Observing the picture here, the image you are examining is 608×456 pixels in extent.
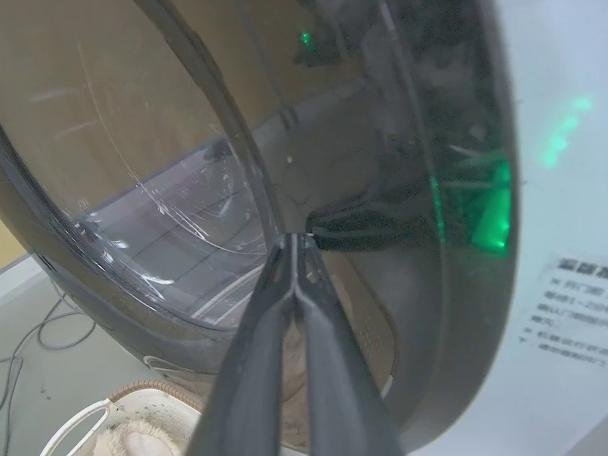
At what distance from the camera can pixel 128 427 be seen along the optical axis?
0.411 metres

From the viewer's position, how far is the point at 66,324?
0.731 m

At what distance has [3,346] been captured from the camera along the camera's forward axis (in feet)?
2.249

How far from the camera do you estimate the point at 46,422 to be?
0.538 m

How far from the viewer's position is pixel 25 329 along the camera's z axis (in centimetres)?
72.5

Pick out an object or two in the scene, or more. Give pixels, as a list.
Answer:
- washing machine door (139, 158)

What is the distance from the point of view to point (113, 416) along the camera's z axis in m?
0.407

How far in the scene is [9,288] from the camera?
85.8cm
